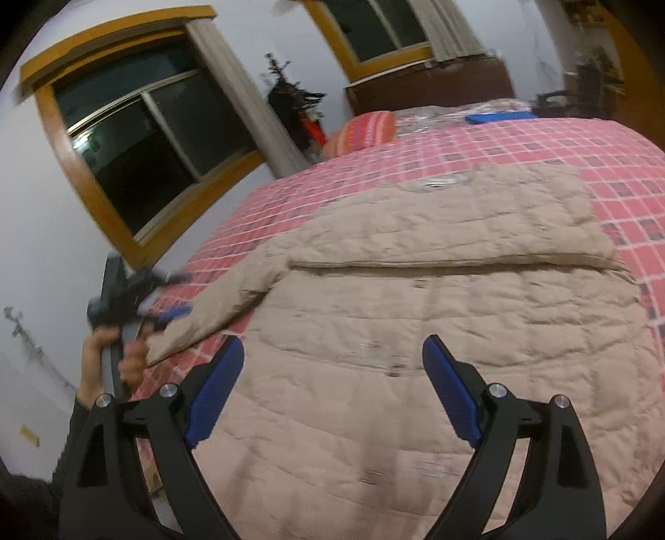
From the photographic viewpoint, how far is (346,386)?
0.753 ft

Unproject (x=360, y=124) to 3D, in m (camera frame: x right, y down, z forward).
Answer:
(0.168, -1.019, 1.508)

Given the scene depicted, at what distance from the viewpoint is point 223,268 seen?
611mm

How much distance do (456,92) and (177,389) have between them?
2883mm

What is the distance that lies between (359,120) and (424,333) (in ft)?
5.776

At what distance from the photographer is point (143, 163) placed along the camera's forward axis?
129.5 centimetres

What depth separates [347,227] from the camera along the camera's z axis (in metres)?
0.403

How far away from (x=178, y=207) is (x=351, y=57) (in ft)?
7.979

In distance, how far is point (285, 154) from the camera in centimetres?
214.7

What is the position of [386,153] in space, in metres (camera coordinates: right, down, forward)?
(0.142, -0.341, 0.652)

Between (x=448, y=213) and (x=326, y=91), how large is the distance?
2.995m

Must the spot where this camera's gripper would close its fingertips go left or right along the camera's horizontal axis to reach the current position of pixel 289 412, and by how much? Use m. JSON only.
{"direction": "left", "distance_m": 0.048}

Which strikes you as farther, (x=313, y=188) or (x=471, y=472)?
(x=313, y=188)

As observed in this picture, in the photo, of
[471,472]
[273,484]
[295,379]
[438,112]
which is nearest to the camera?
[471,472]

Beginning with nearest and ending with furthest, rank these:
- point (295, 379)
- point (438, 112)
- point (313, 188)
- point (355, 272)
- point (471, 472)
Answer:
1. point (471, 472)
2. point (295, 379)
3. point (355, 272)
4. point (313, 188)
5. point (438, 112)

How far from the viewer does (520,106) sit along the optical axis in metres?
1.393

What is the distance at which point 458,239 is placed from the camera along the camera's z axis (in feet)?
0.917

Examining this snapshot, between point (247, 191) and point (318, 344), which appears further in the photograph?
point (247, 191)

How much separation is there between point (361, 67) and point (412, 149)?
2546 millimetres

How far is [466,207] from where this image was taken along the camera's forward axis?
0.327m

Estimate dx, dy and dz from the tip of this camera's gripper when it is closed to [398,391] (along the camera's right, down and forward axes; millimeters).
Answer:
(54, 65, 74)

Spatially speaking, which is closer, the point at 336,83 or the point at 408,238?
the point at 408,238

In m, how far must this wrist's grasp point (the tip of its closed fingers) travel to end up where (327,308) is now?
0.188

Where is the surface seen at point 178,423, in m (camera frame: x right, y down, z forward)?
(-0.050, 0.047, 0.060)

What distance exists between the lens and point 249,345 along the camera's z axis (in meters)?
0.326

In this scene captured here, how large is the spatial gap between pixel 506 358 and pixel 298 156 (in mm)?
2471

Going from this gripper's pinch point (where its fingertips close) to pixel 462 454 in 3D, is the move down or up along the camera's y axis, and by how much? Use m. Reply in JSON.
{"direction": "down", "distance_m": 0.097}
